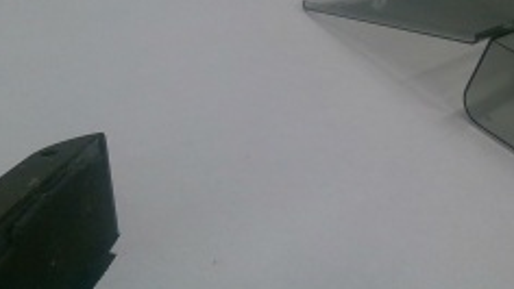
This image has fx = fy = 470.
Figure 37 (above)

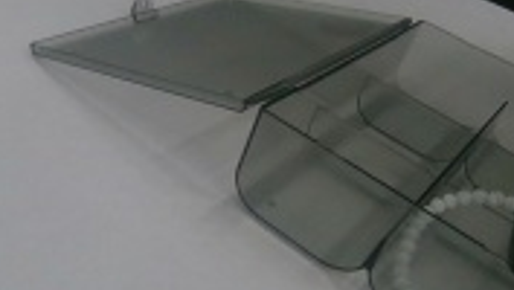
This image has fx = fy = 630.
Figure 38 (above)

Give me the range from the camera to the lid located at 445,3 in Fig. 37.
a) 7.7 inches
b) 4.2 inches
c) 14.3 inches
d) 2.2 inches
c
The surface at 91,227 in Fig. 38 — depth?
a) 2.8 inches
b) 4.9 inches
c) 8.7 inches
c
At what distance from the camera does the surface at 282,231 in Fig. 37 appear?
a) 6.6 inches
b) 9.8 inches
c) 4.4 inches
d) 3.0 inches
a
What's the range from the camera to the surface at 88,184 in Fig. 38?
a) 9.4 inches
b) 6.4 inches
a
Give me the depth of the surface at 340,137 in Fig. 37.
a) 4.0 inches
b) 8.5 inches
b
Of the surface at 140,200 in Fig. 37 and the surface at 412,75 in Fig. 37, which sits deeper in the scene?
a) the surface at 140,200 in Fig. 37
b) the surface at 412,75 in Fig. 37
b
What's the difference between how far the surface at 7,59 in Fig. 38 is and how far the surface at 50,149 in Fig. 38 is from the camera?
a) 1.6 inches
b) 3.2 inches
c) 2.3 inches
a
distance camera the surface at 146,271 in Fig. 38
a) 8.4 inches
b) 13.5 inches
a
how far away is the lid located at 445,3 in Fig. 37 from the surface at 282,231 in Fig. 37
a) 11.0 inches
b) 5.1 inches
a
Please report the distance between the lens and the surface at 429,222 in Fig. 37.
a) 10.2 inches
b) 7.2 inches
b
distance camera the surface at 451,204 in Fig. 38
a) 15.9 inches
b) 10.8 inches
b
